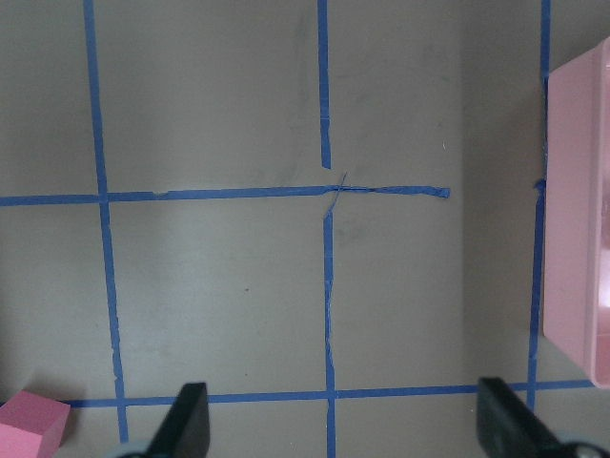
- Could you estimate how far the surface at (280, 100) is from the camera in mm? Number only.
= 467
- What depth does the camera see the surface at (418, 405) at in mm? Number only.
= 516
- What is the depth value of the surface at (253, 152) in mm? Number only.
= 474
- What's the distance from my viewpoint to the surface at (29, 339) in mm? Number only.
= 497
